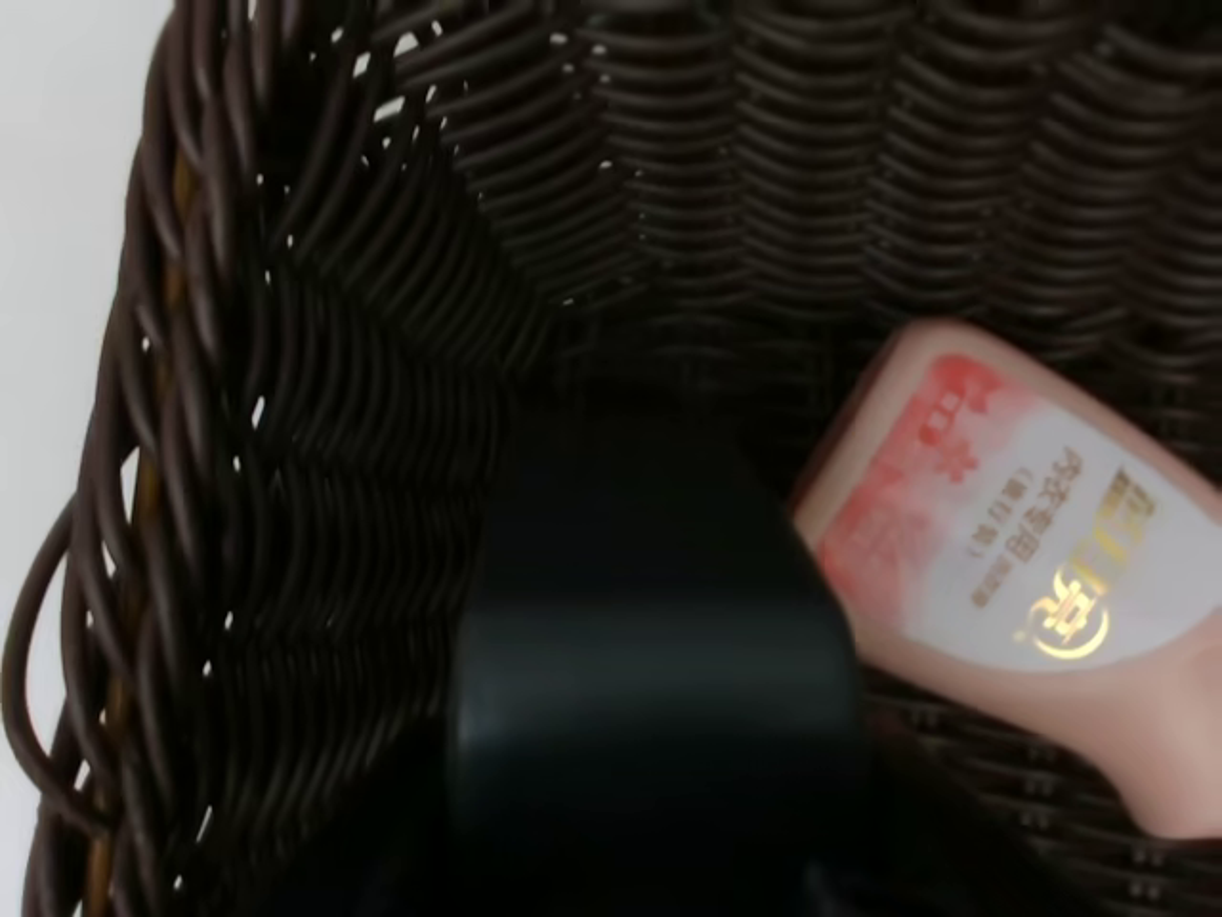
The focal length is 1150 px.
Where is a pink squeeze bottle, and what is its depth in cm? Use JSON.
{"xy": [1041, 574], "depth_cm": 18.2}
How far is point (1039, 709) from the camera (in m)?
0.187
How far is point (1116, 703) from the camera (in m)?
0.183
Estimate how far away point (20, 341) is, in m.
0.217
